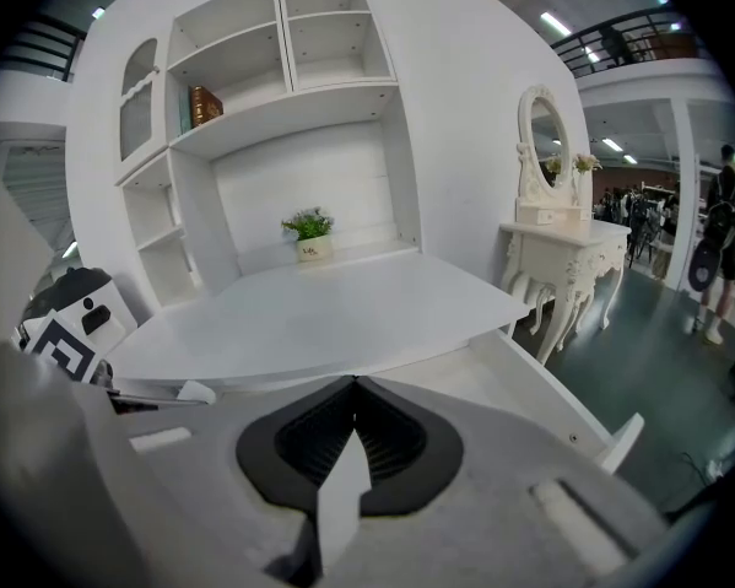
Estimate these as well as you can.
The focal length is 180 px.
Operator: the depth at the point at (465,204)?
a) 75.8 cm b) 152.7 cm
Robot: a) 75.8 cm
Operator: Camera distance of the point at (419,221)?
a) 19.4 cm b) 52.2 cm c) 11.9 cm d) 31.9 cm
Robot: b) 52.2 cm
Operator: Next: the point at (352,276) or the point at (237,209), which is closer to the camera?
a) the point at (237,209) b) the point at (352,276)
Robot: b) the point at (352,276)
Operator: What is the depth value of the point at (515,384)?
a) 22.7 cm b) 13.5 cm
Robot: a) 22.7 cm
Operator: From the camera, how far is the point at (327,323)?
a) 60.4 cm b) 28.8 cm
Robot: b) 28.8 cm
